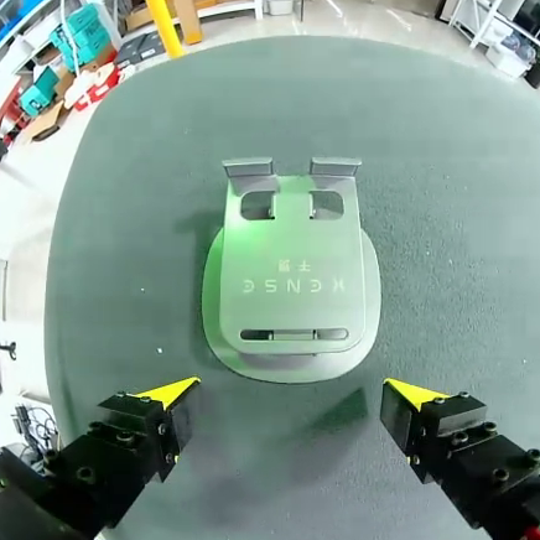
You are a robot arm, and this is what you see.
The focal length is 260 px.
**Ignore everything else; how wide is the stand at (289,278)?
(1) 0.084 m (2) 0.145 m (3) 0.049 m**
(1)

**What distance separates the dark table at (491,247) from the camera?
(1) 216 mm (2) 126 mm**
(2)

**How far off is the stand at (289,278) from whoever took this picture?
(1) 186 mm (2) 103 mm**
(2)

